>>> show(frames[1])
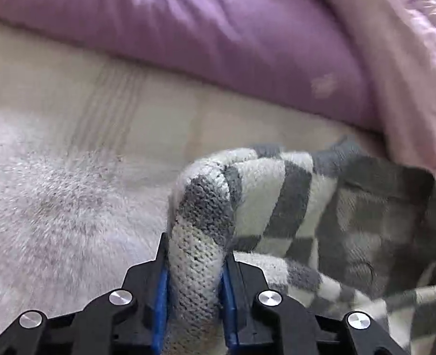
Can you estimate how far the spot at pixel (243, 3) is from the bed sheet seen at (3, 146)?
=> 0.309m
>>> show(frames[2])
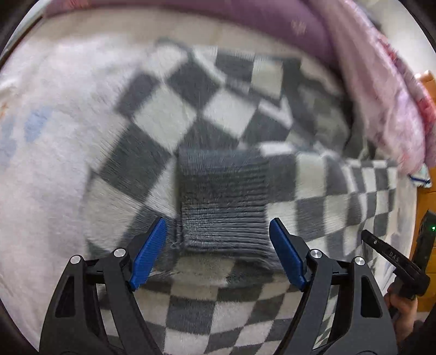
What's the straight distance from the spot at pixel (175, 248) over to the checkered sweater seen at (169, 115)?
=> 0.122m
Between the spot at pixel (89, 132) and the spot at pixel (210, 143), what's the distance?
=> 0.135m
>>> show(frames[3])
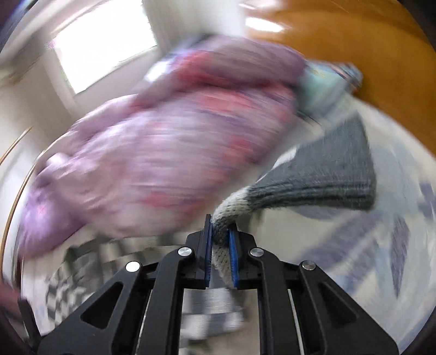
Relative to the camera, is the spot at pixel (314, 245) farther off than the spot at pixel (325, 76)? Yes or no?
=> no
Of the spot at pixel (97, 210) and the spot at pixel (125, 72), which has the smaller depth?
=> the spot at pixel (97, 210)
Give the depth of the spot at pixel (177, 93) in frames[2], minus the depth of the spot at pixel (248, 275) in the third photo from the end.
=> 0.060m
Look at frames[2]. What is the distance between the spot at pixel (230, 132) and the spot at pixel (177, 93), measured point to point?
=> 0.070m
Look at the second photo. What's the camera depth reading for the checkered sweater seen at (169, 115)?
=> 0.149m
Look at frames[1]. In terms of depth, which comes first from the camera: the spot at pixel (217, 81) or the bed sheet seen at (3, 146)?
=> the bed sheet seen at (3, 146)
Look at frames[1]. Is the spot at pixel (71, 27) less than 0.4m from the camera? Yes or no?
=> yes
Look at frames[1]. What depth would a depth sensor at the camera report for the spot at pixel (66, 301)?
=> 0.197m
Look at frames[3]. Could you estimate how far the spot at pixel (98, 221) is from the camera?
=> 0.385m
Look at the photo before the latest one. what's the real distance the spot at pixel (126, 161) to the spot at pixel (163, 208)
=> 0.053m
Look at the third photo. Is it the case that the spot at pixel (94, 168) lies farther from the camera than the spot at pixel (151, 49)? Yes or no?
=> no
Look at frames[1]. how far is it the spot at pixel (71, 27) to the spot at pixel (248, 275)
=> 0.317m
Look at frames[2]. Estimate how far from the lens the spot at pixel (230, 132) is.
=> 0.164m
